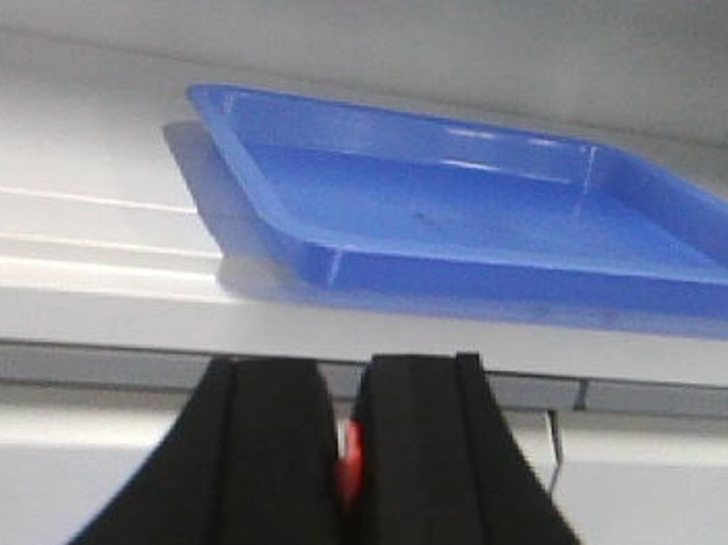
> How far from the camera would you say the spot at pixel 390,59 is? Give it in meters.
0.877 m
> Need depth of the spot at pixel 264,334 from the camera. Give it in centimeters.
44.4 cm
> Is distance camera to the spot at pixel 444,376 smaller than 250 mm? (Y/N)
Y
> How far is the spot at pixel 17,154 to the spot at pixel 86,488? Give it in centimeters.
18.6 cm
